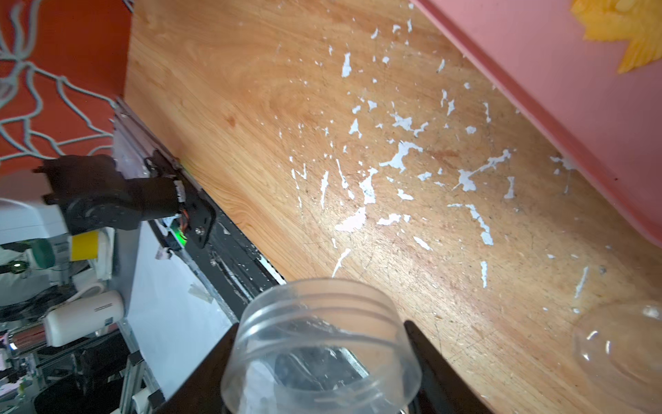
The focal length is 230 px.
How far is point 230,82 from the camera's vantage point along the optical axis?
0.307 metres

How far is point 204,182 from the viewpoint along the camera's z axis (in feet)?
1.183

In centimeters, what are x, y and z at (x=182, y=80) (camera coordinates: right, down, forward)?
(-22.4, -18.0, 36.7)

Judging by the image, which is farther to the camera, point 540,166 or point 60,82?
point 60,82

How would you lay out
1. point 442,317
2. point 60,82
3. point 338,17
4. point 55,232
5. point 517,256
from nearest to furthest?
point 517,256, point 442,317, point 338,17, point 55,232, point 60,82

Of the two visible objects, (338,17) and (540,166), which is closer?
(540,166)

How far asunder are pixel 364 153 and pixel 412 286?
11.9cm

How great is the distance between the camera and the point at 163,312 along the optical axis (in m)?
0.491

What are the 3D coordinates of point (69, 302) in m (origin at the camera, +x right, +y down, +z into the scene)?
(-0.628, 0.232, 0.571)

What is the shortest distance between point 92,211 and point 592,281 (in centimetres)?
47.4

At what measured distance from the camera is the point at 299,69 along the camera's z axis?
247 millimetres

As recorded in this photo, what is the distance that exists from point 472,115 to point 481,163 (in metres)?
0.034

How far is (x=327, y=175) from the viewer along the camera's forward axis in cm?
24.1

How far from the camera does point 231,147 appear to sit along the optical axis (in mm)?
319

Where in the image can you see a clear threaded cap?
[319, 341]

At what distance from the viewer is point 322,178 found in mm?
244

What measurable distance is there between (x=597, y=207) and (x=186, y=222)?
46.3cm

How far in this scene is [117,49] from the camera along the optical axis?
1.555 ft
